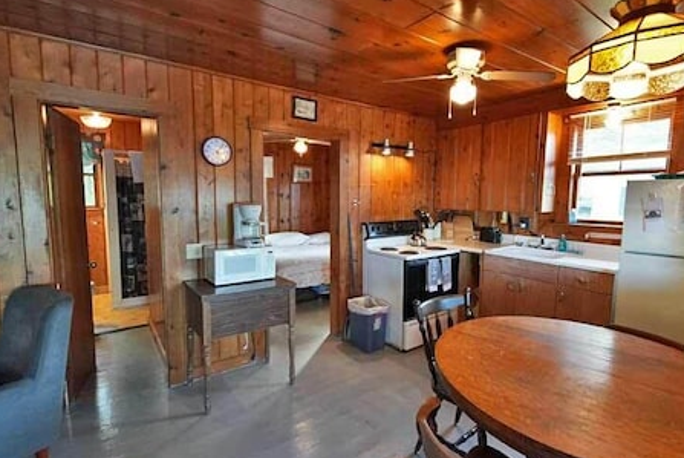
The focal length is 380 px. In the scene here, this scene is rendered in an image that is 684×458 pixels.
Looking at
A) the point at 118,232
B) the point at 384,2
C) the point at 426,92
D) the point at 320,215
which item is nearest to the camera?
the point at 384,2

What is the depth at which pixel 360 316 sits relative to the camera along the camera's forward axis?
11.6ft

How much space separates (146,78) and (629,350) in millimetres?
3221

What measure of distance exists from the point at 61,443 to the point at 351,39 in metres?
2.89

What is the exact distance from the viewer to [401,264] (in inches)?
137

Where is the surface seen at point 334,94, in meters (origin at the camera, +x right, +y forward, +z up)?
(-0.06, 3.52, 1.23)

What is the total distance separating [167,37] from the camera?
7.71 feet

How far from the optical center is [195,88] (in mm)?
2905

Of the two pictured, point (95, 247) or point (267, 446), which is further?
point (95, 247)

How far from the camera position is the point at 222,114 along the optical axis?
3040 millimetres

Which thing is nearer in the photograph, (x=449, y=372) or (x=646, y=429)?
(x=646, y=429)

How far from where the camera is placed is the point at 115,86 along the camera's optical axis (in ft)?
8.58

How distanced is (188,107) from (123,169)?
8.19 feet

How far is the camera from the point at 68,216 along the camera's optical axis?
2.80 metres

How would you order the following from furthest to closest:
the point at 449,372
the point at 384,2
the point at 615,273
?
the point at 615,273 → the point at 384,2 → the point at 449,372

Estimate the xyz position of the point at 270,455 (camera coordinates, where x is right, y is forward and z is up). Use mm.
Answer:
(-394, 2150, -1261)

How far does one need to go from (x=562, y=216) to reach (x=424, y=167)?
1568 millimetres

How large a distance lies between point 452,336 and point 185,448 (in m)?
1.66

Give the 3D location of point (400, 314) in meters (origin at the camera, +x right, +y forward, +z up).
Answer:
(0.55, 3.52, -0.79)

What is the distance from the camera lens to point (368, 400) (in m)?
2.70

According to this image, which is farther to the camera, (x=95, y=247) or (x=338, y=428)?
(x=95, y=247)

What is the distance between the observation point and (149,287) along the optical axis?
4672 millimetres

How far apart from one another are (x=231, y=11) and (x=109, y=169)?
3.53 m
